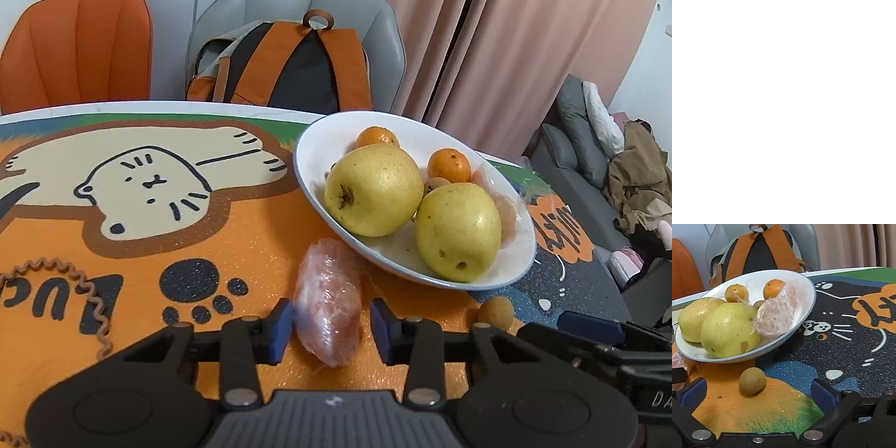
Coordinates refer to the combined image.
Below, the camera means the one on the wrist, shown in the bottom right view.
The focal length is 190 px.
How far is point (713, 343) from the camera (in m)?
0.20
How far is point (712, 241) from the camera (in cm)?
73.8
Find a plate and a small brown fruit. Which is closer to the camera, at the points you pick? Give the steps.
Plate: pixel (808, 299), depth ≈ 22.8 cm
Small brown fruit: pixel (752, 381), depth ≈ 18.1 cm
Depths: 18.1 < 22.8
Closer: small brown fruit
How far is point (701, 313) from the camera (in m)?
0.24
